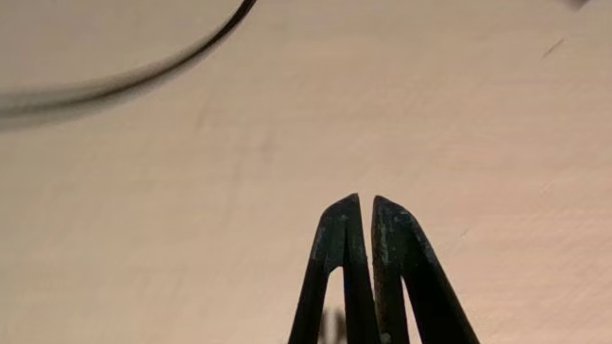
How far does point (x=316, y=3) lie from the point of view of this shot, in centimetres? It's about 41.5 cm away.
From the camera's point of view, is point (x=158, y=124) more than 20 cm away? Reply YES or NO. YES
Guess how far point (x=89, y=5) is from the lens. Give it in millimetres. The depth is 421 mm.
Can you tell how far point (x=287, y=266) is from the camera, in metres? Roughly 0.313 m from the viewpoint.
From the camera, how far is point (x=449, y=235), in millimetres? 321 mm or so.
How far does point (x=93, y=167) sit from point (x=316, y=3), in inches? Best guess: 7.1 in.
